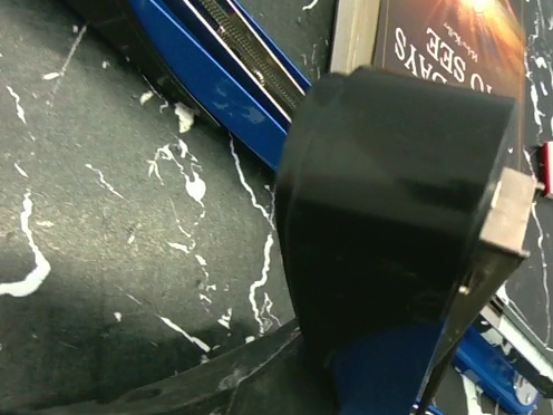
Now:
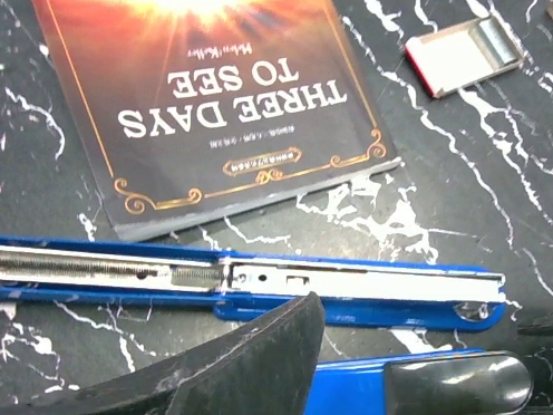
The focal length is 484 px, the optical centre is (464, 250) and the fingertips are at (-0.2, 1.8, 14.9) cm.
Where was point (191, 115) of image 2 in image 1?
[429, 74]
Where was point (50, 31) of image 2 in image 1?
out of view
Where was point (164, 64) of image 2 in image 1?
[429, 15]
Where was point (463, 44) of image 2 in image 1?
out of view
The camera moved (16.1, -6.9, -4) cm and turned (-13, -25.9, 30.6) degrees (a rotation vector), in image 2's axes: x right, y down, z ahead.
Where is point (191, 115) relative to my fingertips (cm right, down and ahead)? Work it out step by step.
Match in image 1: (429, 74)
Lens distortion: small
Without the rotation = (429, 74) rotated by (13, 25.9, -30.6) degrees = (521, -78)
Disparity in x = 521 − 191 = 330 px
Pixels from centre = 521 − 464 = 57 px
Depth = (focal length × move right − pixels from centre × move ahead) / disparity = (484 × 16.1 − 57 × (-4)) / 330 = (7792.4 − (-228)) / 330 = 8020.4 / 330 = 24.3 cm
Right of the camera ≈ -13.9 cm
Down from the camera ≈ -6.8 cm
Offset = (right, down, depth) − fingertips = (-13.9, -6.8, 24.3) − (-0.2, 1.8, 14.9) = (-13.7, -8.6, 9.4) cm
Would the fingertips close on that exact spot? no
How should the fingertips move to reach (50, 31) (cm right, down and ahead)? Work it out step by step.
Match in image 1: out of view, so can't triangulate
Depth by eye ≈ 21.9 cm
Right of the camera ≈ -19.0 cm
Down from the camera ≈ -10.0 cm
Offset = (right, down, depth) − fingertips = (-19.0, -10.0, 21.9) − (-0.2, 1.8, 14.9) = (-18.8, -11.8, 7.0) cm
Would the fingertips close on that exact spot? no
